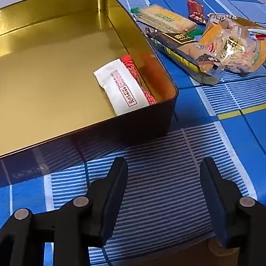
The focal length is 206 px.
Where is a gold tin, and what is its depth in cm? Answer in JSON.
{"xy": [34, 8], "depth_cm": 26.5}
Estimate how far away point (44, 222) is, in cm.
6.6
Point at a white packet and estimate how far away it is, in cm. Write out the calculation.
Pixel: (121, 88)
Opposite edges: (107, 95), (135, 80)
Size in the image = sqrt((135 - 107)**2 + (95 - 80)**2) = 32 px
True size ~ 3.2 cm
Depth = focal length * true size / size in the image = 206 * 3.2 / 32 = 20.6 cm
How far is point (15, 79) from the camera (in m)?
0.209
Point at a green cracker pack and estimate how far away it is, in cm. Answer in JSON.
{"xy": [165, 19], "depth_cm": 29.3}
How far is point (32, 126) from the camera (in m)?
0.177
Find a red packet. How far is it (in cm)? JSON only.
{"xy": [134, 71], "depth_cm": 21.9}
